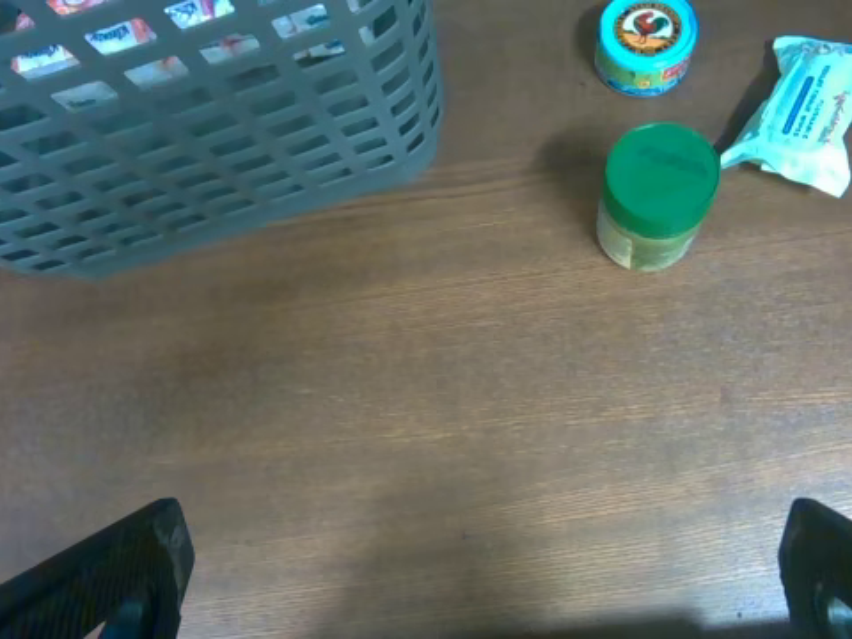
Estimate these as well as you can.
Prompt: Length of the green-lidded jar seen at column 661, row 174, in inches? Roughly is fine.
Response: around 4in

